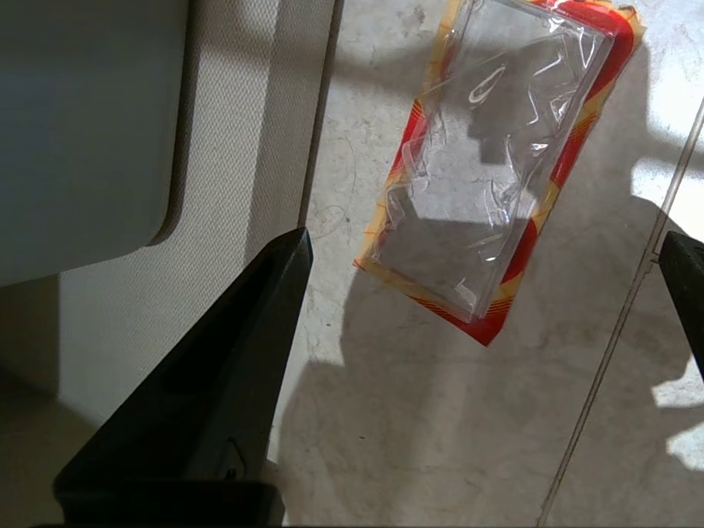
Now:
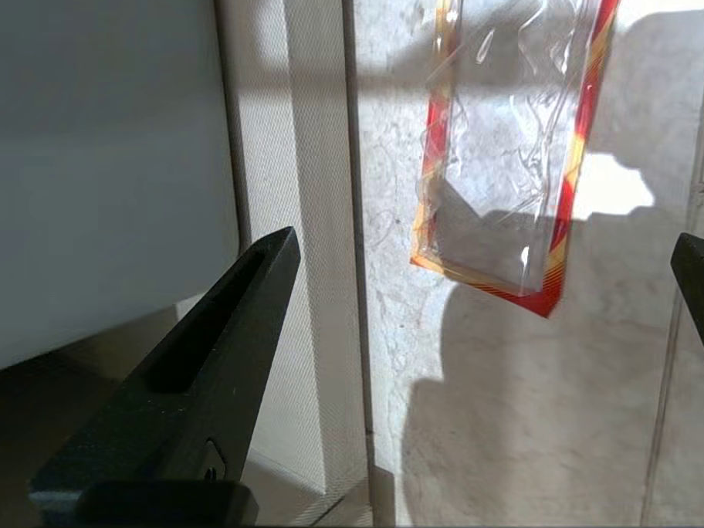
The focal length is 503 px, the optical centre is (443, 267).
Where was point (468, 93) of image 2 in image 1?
[453, 112]
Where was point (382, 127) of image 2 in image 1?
[351, 121]
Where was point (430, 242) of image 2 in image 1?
[381, 249]
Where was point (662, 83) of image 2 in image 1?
[638, 157]
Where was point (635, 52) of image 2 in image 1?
[621, 122]
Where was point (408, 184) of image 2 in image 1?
[367, 186]
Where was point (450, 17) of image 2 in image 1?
[451, 33]
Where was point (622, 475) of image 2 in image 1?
[523, 497]
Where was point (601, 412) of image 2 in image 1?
[516, 439]
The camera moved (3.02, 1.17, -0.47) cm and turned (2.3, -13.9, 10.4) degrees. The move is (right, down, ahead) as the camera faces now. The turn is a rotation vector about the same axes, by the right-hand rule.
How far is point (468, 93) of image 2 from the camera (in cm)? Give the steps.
Match in image 1: (453, 112)
Lens distortion: small
Without the rotation = (453, 112) rotated by (-2.3, 13.9, -10.4) degrees = (549, 119)
Shift in x = 549 - 468 = 81 px
Pixels from centre = 549 - 443 = 106 px
Depth = (focal length · move right - pixels from centre · move ahead) / shift = (503 · 3.02 - 106 · (-0.47)) / 81 = (1519.06 - (-49.82)) / 81 = 1568.88 / 81 = 19.4 cm
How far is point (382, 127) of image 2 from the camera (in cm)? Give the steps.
Match in image 1: (351, 121)
Lens distortion: small
Without the rotation = (351, 121) rotated by (-2.3, 13.9, -10.4) degrees = (451, 153)
Shift in x = 451 - 382 = 69 px
Pixels from centre = 451 - 443 = 8 px
Depth = (focal length · move right - pixels from centre · move ahead) / shift = (503 · 3.02 - 8 · (-0.47)) / 69 = (1519.06 - (-3.76)) / 69 = 1522.82 / 69 = 22.1 cm
